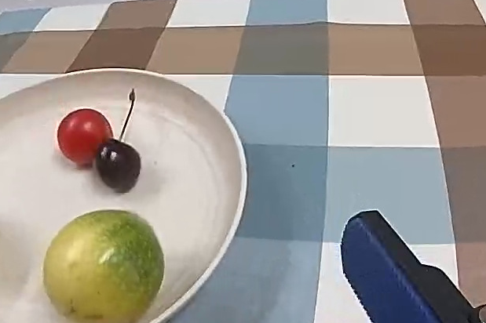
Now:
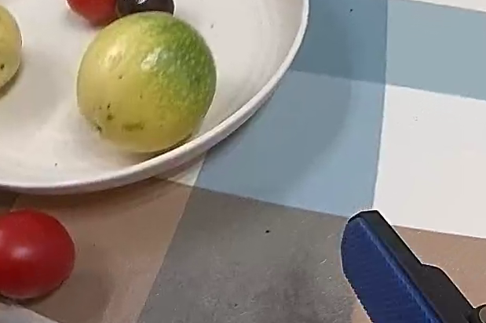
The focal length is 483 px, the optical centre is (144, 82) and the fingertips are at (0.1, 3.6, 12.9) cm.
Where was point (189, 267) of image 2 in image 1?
out of view
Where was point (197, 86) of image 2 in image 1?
[146, 280]
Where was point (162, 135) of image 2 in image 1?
[119, 319]
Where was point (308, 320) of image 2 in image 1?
out of view
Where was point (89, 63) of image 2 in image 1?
[52, 261]
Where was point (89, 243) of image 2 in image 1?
out of view
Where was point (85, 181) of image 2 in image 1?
out of view
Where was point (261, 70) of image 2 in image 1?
[207, 242]
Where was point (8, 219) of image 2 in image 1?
out of view
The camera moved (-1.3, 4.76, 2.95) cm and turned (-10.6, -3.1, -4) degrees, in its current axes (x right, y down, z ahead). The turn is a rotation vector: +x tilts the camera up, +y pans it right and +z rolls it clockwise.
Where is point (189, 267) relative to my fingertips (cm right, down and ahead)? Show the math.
In image 1: out of view, so can't triangulate
Depth ≈ 17.5 cm
Right of the camera ≈ 1.7 cm
Down from the camera ≈ 7.1 cm
From the fingertips = (right, down, depth) − fingertips = (1.7, 7.1, 17.5) − (0.1, 3.6, 12.9) = (1.6, 3.5, 4.6) cm
Would the fingertips close on that exact spot? no
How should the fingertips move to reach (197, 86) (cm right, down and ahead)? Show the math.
In image 1: (146, 280)
Lens distortion: too large to triangulate
Depth ≈ 18.8 cm
Right of the camera = (x − centre x) × depth ÷ focal length = (197 − 144) × 18.8 ÷ 483 = 2.1 cm
Down from the camera = (y − centre y) × depth ÷ focal length = (86 − 82) × 18.8 ÷ 483 = 0.2 cm
From the fingertips = (right, down, depth) − fingertips = (2.1, 0.2, 18.8) − (0.1, 3.6, 12.9) = (2.0, -3.4, 5.9) cm
Would the fingertips close on that exact spot? no
